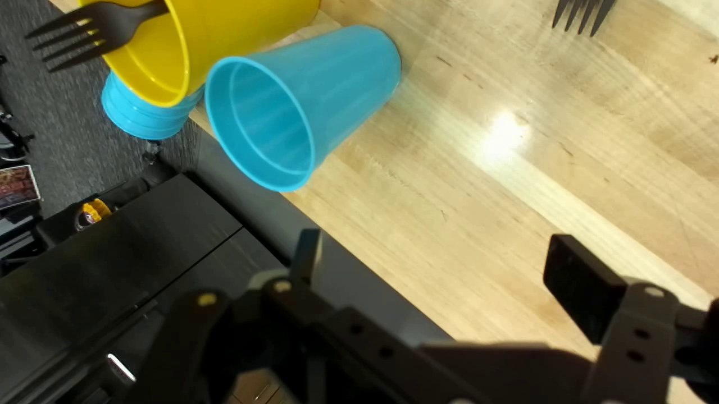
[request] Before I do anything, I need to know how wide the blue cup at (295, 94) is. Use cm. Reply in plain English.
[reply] The span of the blue cup at (295, 94) from edge to edge is 6.4 cm.
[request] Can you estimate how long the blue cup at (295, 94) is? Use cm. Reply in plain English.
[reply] In the real world, the longest dimension of the blue cup at (295, 94) is about 11.6 cm.
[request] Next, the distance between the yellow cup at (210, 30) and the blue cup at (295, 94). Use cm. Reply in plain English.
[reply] From the yellow cup at (210, 30) to the blue cup at (295, 94) it is 6.7 cm.
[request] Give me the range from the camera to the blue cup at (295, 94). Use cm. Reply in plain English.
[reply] The distance between the lens and the blue cup at (295, 94) is 18.9 cm.
